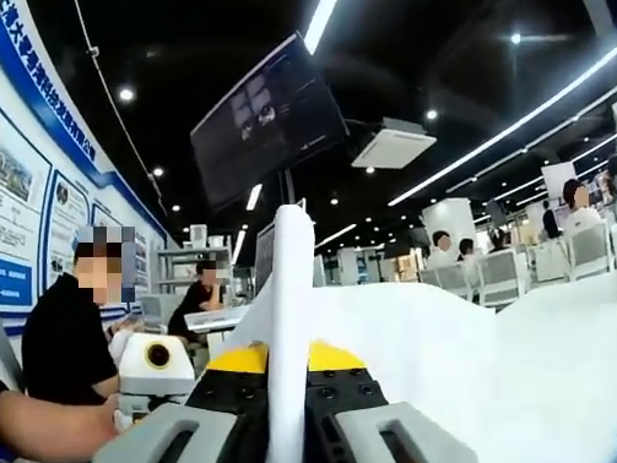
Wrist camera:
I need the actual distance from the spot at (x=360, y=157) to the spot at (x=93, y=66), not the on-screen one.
324.7 cm.

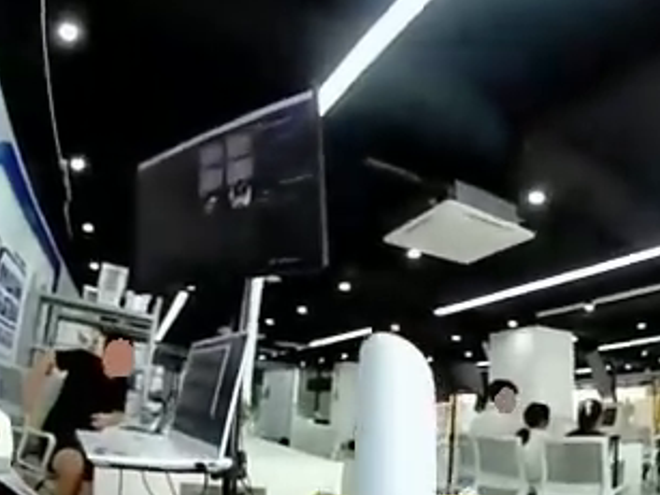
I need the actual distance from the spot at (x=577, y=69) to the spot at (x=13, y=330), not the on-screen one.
489.3 cm.

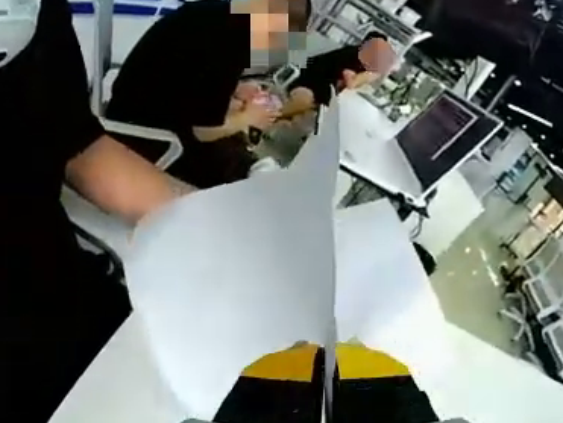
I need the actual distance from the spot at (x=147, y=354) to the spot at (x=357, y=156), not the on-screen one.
54.0 cm.

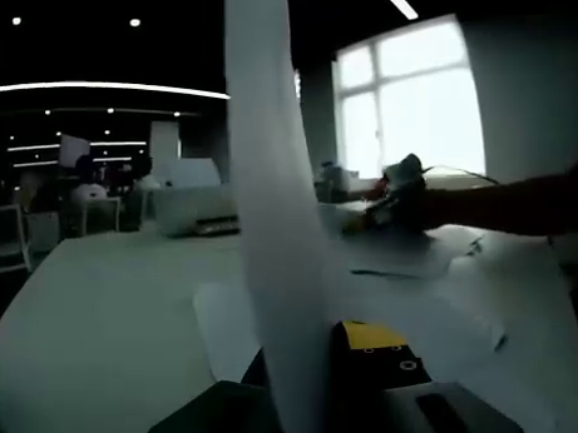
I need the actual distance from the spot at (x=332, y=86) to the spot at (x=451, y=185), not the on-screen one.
196.9 cm.

